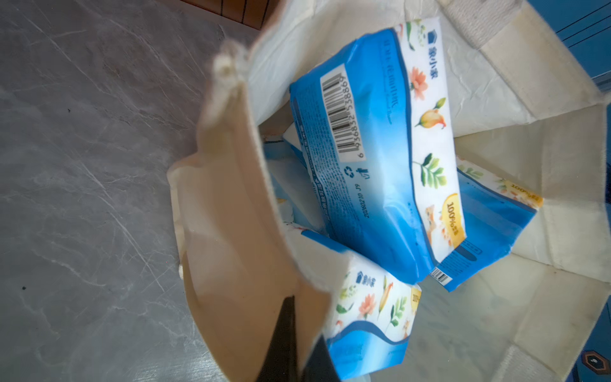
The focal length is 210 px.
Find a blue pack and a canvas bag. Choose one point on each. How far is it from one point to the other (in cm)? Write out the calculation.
Blue pack: pixel (370, 102), depth ≈ 10.2 cm
Canvas bag: pixel (518, 81), depth ≈ 13.2 cm
Offset in the image plane ≈ 10.5 cm
Depth offset = 13.2 − 10.2 = 3.0 cm
Straight-line distance = √(offset in the image plane² + depth offset²) = √(10.5² + 3.0²) = 10.9 cm
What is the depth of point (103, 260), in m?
0.269
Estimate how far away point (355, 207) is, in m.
0.128
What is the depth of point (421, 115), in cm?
11.0
